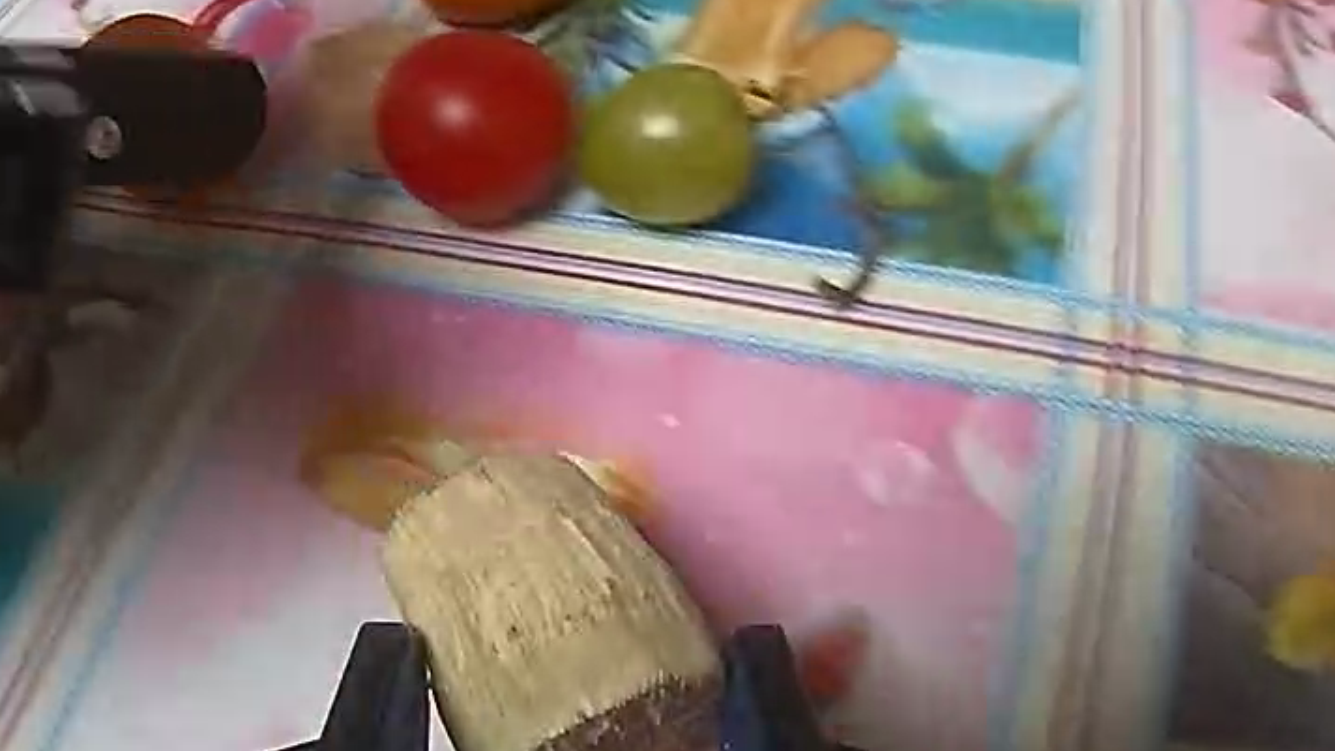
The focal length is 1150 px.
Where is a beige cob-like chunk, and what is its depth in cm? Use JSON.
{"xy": [572, 658], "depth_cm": 10.6}
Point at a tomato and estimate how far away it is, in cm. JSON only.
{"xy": [478, 124], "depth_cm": 17.4}
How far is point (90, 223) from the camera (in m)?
0.215
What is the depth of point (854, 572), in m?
0.142
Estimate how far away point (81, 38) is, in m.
0.263
